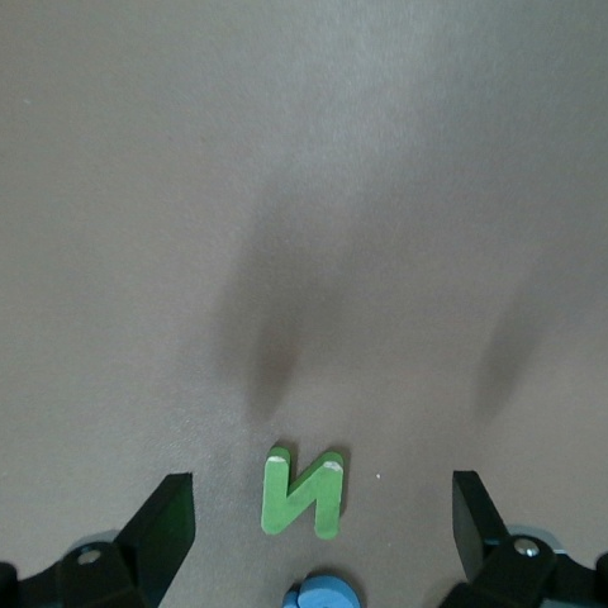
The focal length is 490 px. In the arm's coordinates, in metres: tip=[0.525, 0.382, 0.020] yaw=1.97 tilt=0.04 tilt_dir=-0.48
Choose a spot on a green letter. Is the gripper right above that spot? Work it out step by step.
Green letter: pixel (319, 487)
Where the gripper would land: (328, 451)
Offset right in the picture ≈ -0.003 m
Offset up in the picture ≈ -0.013 m
Picture right, in the arm's axes = (cos(yaw), sin(yaw)) = (cos(1.97), sin(1.97)) = (-0.389, 0.921)
Picture up, in the arm's axes = (-sin(yaw), cos(yaw)) = (-0.921, -0.389)
Move = offset right × picture right + offset up × picture up = -0.003 × (-0.389, 0.921) + (-0.013) × (-0.921, -0.389) = (0.013, 0.002) m
Goal = tip + move = (0.525, 0.382) + (0.013, 0.002) = (0.538, 0.384) m
Length of the move = √(0.013² + 0.002²) = 0.013 m
Lined up (within 0.02 m)? 0.013 < 0.02, so yes
